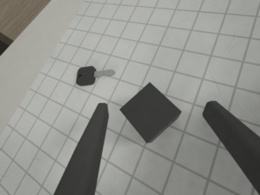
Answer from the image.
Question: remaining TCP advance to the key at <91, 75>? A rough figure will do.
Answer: Approximately 5cm

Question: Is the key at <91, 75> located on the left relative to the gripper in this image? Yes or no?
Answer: Yes

